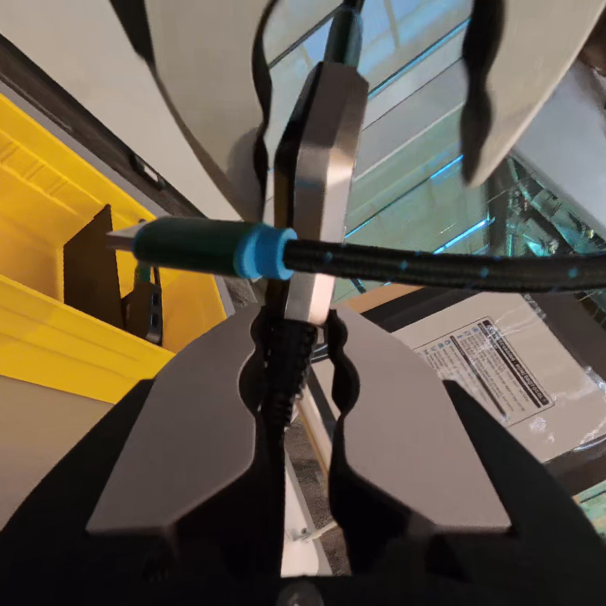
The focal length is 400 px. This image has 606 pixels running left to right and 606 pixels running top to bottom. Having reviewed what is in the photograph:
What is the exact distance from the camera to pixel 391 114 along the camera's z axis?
356.0 cm

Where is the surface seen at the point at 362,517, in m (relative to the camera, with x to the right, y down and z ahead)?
(0.011, 0.039, 0.069)

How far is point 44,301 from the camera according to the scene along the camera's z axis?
25.2 centimetres

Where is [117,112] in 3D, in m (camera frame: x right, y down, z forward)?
(-1.226, -1.241, 2.747)

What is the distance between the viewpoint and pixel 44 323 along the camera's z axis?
26.9 centimetres

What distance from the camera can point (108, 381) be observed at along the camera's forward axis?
35.0 cm

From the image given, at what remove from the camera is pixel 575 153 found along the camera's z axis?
2876 millimetres

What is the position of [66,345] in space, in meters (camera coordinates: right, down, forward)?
(-0.176, 0.033, 0.294)

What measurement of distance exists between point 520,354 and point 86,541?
498 millimetres

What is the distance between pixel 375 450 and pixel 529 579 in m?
0.030

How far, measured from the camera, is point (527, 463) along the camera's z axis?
7.2cm

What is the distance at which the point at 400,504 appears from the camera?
0.210 feet

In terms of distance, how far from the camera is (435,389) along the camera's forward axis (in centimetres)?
8.9

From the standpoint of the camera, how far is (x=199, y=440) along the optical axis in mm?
77

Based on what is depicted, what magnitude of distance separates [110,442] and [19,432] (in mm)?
285
